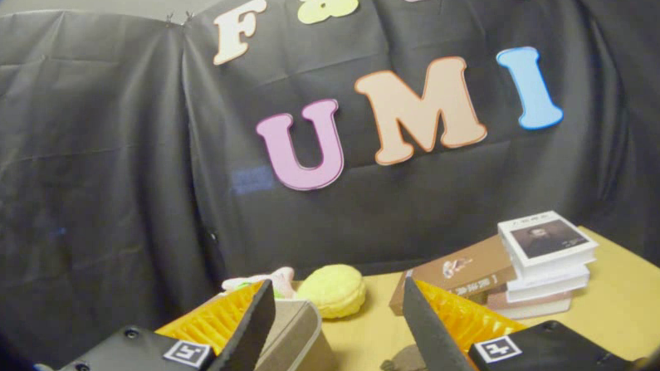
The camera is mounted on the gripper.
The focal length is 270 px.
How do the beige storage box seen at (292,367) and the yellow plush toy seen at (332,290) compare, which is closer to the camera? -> The beige storage box.
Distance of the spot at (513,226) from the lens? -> 57.3 cm.
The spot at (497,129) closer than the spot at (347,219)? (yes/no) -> Yes.
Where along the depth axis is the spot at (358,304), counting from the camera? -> 54.9 cm.
